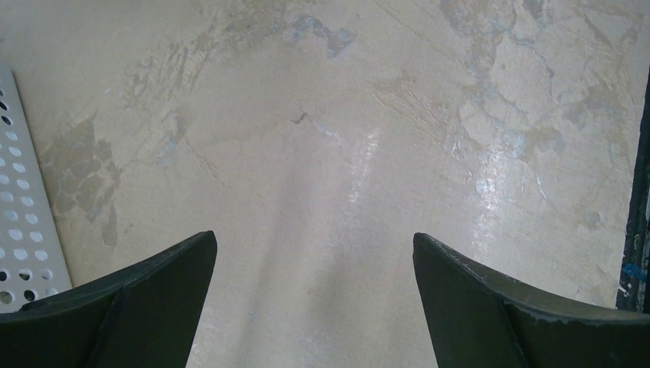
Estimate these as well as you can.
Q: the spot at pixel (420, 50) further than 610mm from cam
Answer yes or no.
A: No
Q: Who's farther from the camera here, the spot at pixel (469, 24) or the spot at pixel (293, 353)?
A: spot at pixel (469, 24)
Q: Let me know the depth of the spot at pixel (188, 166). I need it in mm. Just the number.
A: 271
